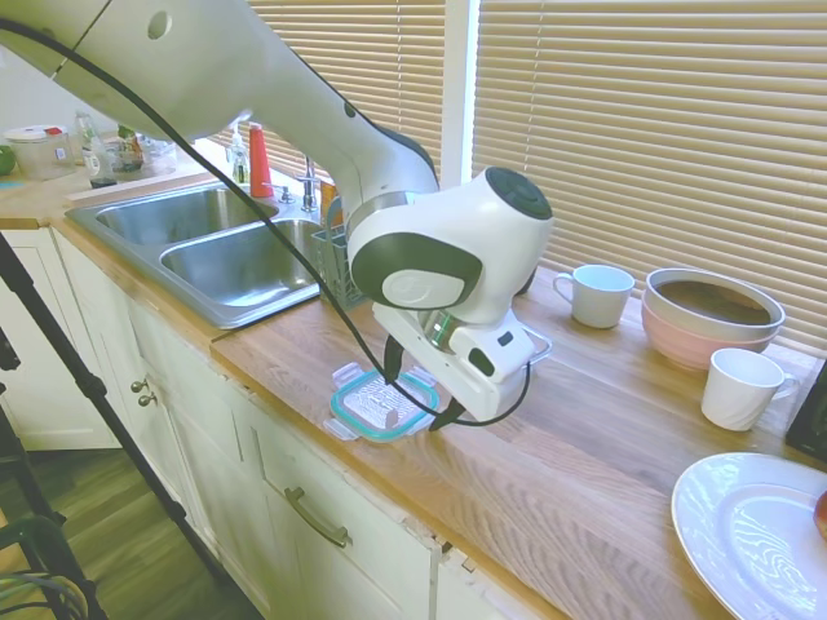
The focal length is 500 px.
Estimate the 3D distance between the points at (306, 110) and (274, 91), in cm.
5.3
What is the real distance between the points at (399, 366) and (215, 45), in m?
0.443
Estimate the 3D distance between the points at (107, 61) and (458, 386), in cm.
42.2
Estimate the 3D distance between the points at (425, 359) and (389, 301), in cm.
17.1
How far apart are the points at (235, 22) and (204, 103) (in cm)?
4.7
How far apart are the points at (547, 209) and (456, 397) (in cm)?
24.1
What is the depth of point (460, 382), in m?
0.552
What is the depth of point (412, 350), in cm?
58.9
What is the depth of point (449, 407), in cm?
59.5
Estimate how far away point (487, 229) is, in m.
0.409
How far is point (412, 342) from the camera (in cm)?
58.4
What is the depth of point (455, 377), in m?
0.555
